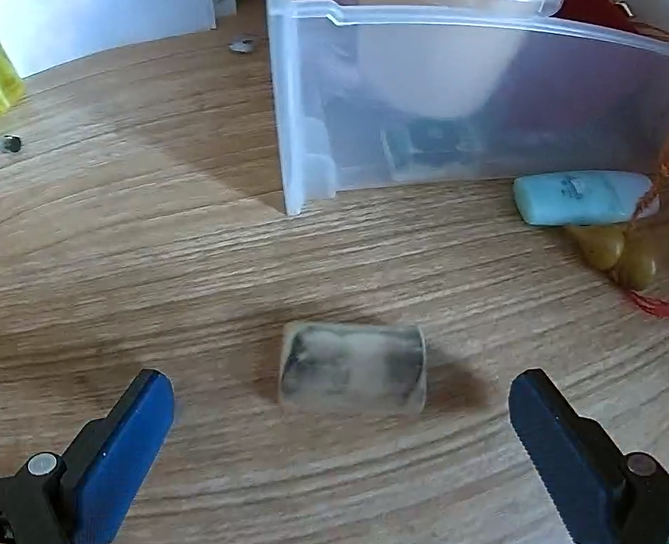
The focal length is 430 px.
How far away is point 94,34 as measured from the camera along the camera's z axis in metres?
0.193

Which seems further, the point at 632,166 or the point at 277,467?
the point at 632,166

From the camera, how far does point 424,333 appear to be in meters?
0.128

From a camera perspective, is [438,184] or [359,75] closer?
[359,75]

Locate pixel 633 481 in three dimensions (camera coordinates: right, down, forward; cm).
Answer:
(5.5, 4.0, 5.8)

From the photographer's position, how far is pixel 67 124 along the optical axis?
17.3cm

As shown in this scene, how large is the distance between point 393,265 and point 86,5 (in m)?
0.216

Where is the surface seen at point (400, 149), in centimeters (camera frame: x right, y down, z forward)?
(2.1, -4.0, 13.5)

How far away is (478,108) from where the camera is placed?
120 millimetres

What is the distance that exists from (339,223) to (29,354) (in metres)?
0.119

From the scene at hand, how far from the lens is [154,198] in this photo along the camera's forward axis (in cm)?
15.1

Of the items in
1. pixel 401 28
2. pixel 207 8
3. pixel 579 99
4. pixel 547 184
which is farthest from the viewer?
pixel 207 8

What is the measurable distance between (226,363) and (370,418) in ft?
0.146

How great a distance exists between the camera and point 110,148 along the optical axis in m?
0.164

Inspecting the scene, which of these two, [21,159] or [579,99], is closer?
[579,99]

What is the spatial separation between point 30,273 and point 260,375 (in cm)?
9.9

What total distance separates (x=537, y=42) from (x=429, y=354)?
0.096m

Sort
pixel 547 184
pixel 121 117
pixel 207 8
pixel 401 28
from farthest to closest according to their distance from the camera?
pixel 207 8
pixel 121 117
pixel 547 184
pixel 401 28

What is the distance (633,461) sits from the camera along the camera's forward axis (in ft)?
0.209

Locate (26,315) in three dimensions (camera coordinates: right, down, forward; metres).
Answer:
(-0.111, 0.017, 0.125)

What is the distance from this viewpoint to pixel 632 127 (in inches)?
5.27

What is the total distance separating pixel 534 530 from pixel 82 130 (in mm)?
238

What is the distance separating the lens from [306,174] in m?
0.137
